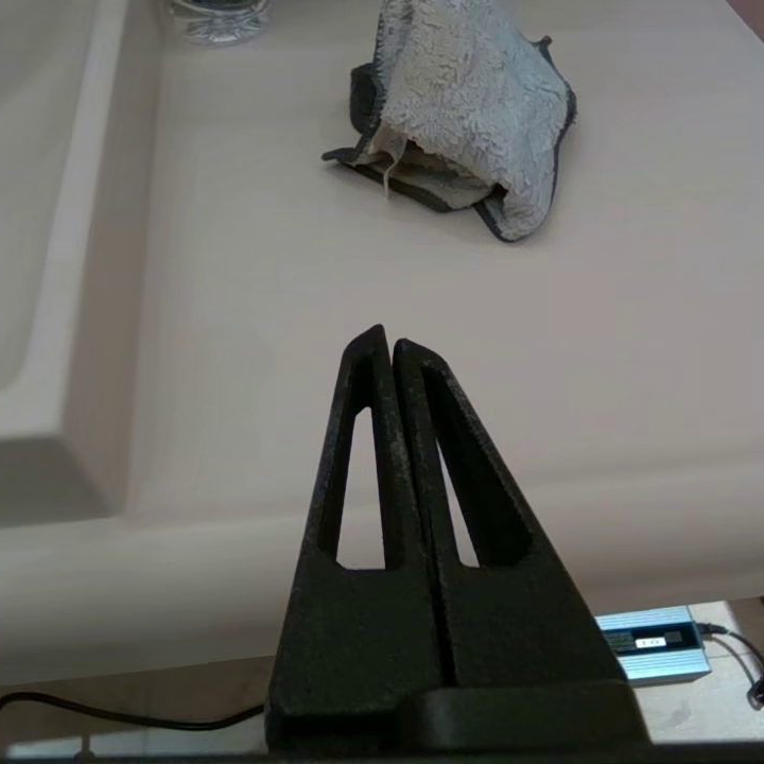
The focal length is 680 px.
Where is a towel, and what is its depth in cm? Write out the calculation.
Position in the image: (461, 113)
Opposite edges: (368, 62), (560, 147)
Span in the image = √((560 - 368)² + (147 - 62)²) = 210 px
True span ≈ 9.6 cm
Distance = focal length · true span / span in the image = 680 · 9.6 / 210 = 31.1 cm
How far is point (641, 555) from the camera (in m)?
0.243
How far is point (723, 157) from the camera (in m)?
0.347
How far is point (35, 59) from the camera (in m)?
0.393
